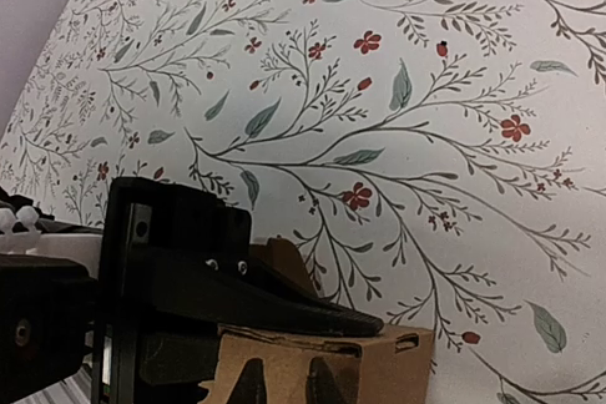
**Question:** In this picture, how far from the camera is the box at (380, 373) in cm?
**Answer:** 11.5 centimetres.

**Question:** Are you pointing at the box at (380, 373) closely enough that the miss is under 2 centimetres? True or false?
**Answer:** False.

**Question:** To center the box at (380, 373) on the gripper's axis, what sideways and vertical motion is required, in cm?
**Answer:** Right: 3.0 centimetres, then down: 2.1 centimetres.

